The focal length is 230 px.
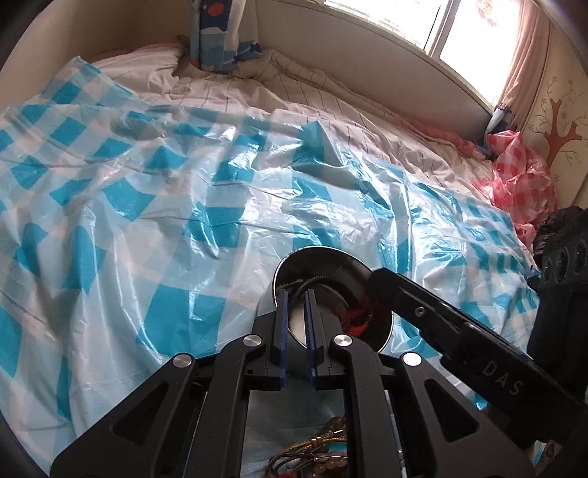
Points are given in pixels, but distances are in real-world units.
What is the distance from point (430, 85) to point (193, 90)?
1.02m

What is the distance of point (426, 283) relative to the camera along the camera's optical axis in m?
0.23

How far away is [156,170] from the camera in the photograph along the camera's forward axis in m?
0.25

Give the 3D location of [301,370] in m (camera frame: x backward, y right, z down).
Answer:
(-0.135, 0.006, 0.088)

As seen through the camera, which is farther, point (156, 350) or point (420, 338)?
point (420, 338)

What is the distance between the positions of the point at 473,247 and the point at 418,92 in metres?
0.89

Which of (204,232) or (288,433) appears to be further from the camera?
(204,232)

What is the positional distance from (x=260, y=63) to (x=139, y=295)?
87.7 cm

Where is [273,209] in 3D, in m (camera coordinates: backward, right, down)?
(-0.259, -0.022, -0.034)

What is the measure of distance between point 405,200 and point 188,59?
76.1 centimetres

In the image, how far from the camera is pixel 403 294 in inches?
5.17

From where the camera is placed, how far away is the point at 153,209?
0.672ft

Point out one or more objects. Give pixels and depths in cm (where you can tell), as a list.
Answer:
- blue-checked plastic sheet (154, 206): 20.8 cm
- pink curtain (521, 62)
- striped bedding (294, 99)
- window (434, 26)

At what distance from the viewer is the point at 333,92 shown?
719 millimetres

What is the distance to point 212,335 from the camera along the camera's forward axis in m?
0.14

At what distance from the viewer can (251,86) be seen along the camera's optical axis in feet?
2.05

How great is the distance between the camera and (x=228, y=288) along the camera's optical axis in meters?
0.17

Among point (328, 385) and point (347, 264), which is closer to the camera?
point (328, 385)
